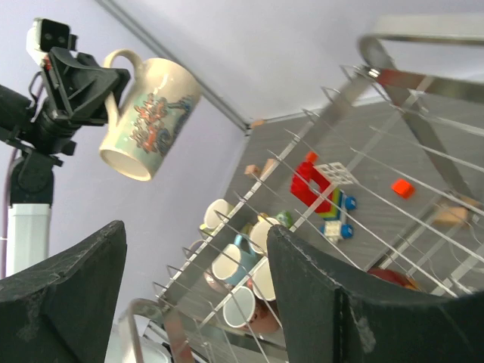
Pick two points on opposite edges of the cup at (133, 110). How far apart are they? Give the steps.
Physical size ≈ 14.5 cm
Opposite edges: (104, 161), (163, 59)
Size in pixels = sqrt((163 - 104)^2 + (161 - 59)^2) = 118 px
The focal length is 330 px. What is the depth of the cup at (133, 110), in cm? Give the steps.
Distance from the camera = focal length * physical size / size in pixels = 330 * 14.5 / 118 = 40.6 cm
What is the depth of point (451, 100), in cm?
64.4
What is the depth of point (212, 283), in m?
0.760
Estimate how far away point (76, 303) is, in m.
0.088
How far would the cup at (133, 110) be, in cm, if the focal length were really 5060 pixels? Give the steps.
Distance from the camera = focal length * physical size / size in pixels = 5060 * 14.5 / 118 = 621.8 cm
